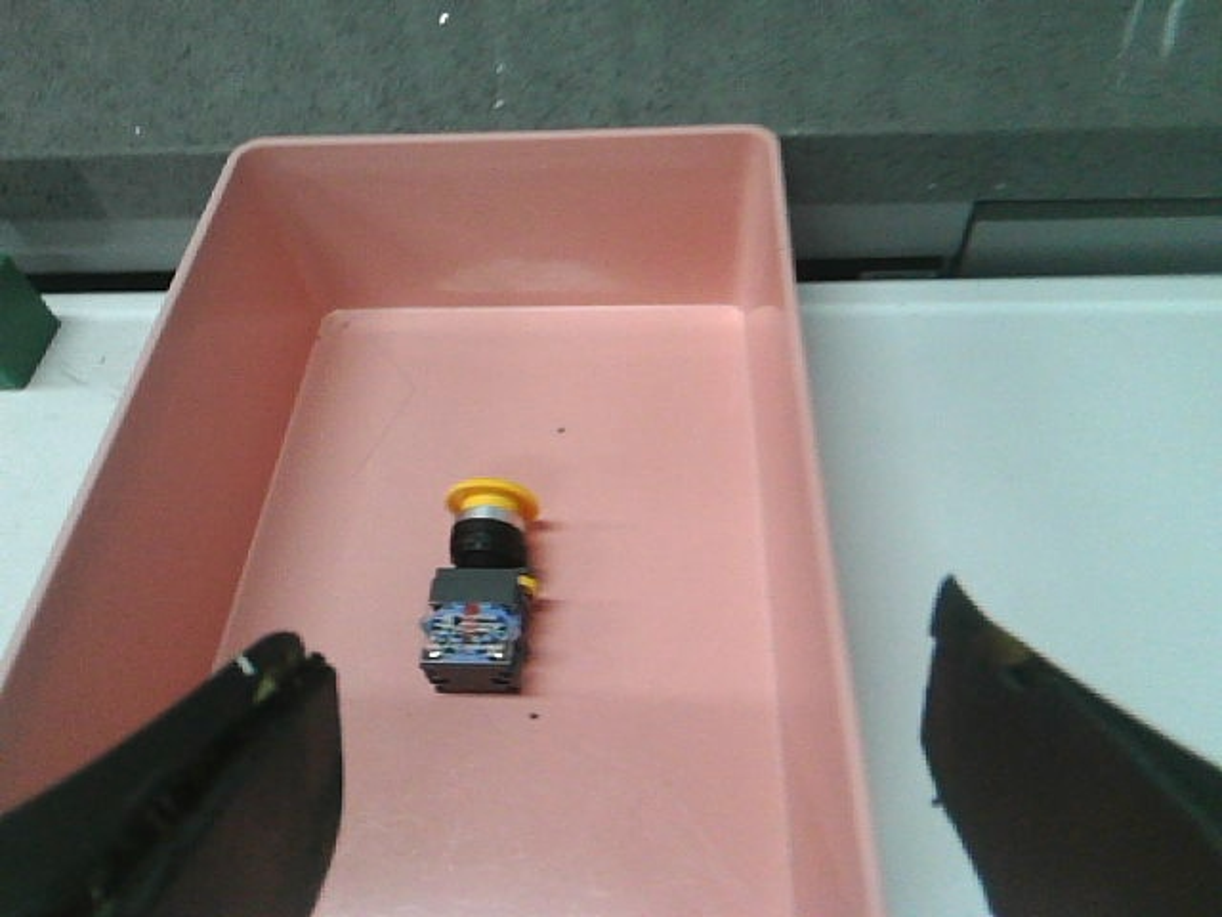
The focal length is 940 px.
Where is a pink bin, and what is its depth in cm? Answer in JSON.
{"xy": [405, 316], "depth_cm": 48.4}
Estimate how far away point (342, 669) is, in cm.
37.1
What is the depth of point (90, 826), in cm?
7.4
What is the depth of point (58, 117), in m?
0.449
